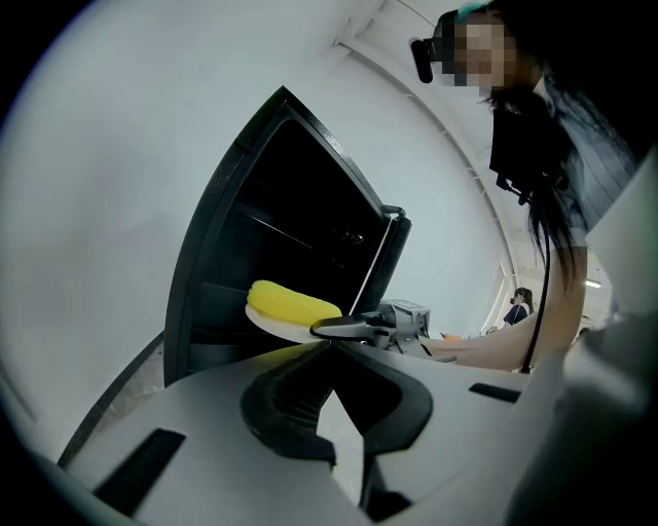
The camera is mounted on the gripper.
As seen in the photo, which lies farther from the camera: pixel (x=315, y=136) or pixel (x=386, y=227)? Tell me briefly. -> Pixel (x=386, y=227), I'd say.
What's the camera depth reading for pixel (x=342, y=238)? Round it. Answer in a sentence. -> Pixel (x=342, y=238) sits about 42cm away.
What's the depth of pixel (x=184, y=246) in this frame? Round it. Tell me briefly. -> Estimated at 14cm.
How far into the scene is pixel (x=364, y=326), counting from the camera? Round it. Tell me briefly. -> 19cm from the camera.
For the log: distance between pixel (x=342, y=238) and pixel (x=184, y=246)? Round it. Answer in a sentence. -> They're about 35cm apart.
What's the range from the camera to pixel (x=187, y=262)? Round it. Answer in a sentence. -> I'd say 14cm.
